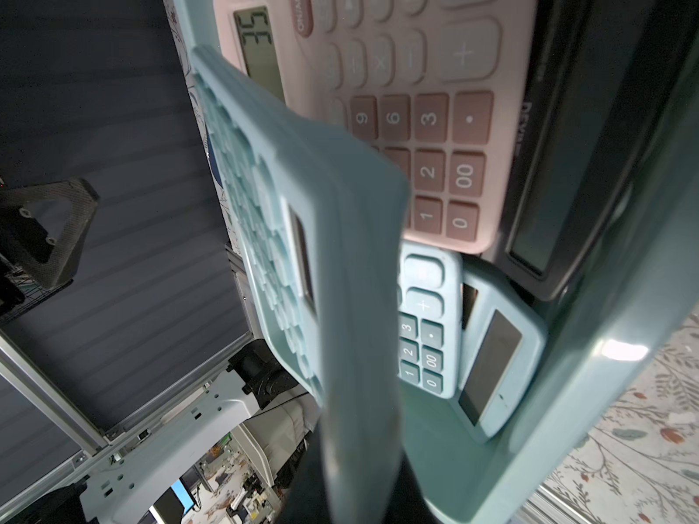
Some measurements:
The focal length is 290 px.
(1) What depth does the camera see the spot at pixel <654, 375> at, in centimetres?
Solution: 20.1
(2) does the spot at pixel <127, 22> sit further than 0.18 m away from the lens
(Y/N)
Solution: Y
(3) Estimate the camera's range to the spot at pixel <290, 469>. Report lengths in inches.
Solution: 45.6
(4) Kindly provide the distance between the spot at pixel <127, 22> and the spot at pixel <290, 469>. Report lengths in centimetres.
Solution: 130.1
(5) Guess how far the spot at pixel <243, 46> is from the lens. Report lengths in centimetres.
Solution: 15.4
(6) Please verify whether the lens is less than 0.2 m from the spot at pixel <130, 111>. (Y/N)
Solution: N
